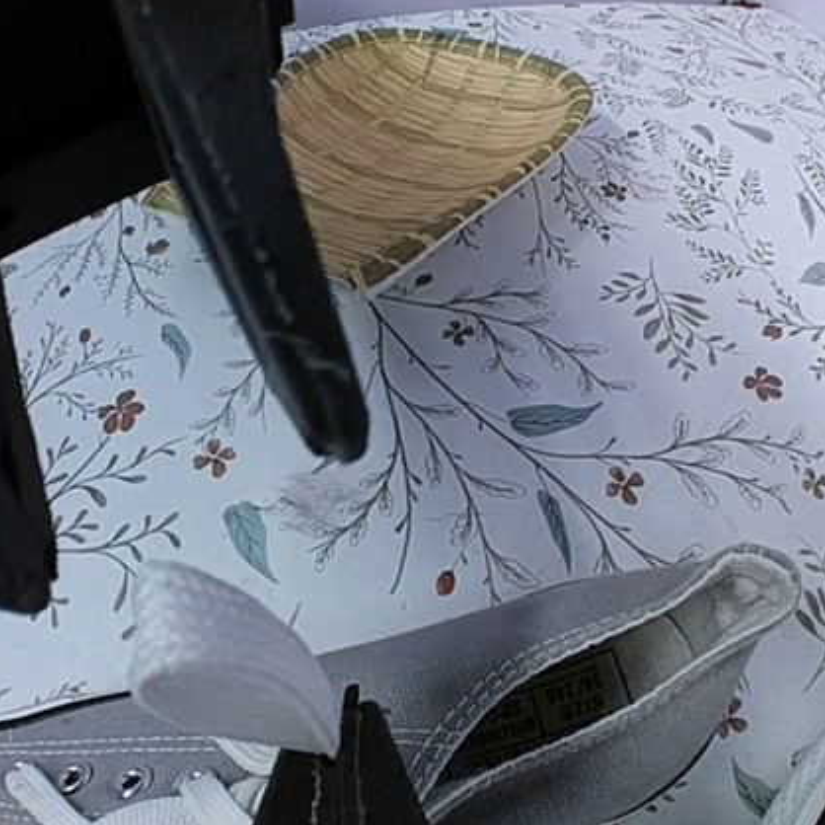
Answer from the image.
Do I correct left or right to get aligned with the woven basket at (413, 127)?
right
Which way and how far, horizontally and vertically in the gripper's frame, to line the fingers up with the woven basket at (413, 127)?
4.5 cm right, 6.6 cm up
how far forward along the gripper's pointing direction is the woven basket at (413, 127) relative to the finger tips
30.8 cm
